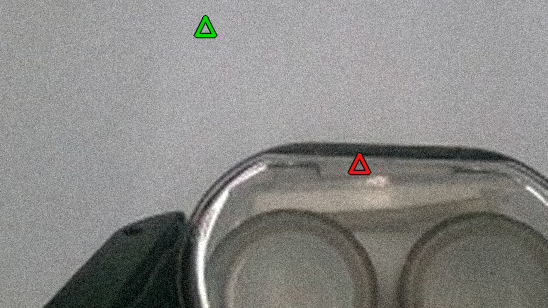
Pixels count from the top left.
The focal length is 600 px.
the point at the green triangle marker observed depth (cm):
14.6
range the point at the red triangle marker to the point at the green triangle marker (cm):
7.3
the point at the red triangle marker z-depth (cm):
8.6
